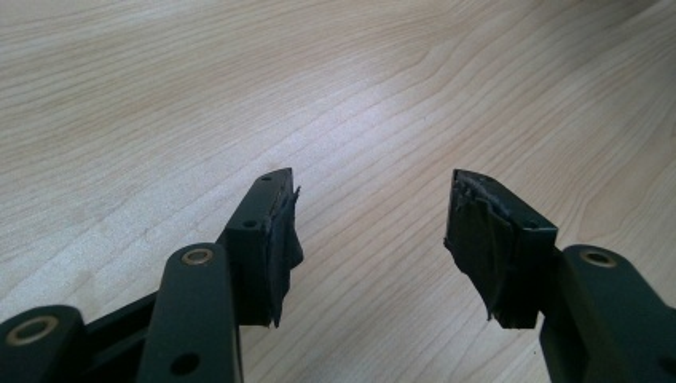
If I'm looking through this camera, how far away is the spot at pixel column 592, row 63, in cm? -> 22.9 cm
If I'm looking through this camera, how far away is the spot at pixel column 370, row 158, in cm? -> 16.0 cm
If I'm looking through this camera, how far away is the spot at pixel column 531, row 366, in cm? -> 15.5 cm
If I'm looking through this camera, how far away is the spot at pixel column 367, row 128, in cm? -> 16.4 cm
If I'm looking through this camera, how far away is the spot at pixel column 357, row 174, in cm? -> 15.6 cm
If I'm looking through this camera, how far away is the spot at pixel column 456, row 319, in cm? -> 15.1 cm
